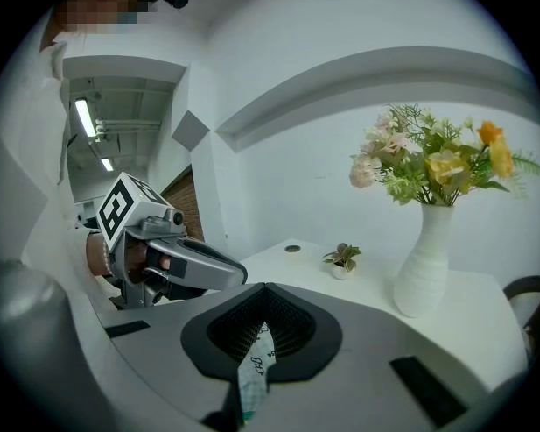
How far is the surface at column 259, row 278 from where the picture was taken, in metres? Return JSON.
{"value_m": 0.366}

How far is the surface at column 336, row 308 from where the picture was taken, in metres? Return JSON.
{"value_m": 0.061}

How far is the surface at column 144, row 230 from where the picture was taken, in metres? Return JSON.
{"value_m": 0.108}

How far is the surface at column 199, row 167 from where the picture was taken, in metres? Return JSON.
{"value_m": 0.868}

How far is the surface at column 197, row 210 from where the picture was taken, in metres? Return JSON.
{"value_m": 1.463}

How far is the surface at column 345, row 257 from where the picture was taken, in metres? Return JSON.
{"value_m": 0.289}

